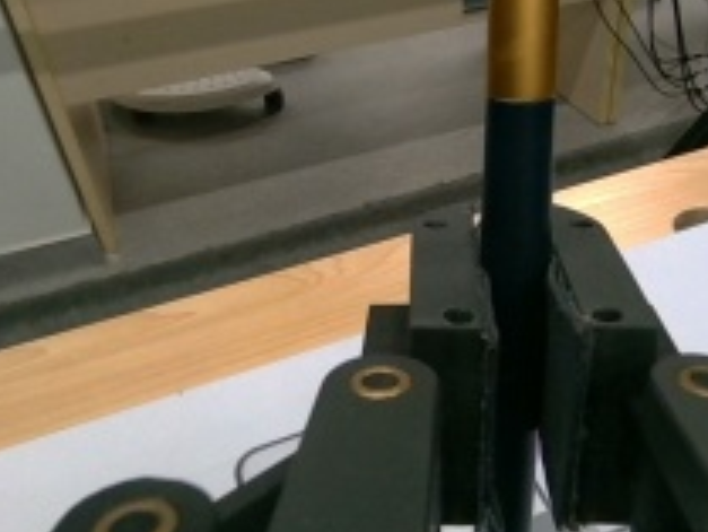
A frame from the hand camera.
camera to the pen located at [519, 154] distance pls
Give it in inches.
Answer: 3 in.
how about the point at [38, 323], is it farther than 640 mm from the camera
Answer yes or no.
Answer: Yes.
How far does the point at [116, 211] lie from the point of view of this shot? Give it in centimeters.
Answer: 161 cm.
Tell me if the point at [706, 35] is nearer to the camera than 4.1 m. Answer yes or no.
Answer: Yes.
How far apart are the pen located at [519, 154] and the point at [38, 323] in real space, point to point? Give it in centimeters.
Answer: 141 cm.
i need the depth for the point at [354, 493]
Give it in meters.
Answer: 0.06 m.
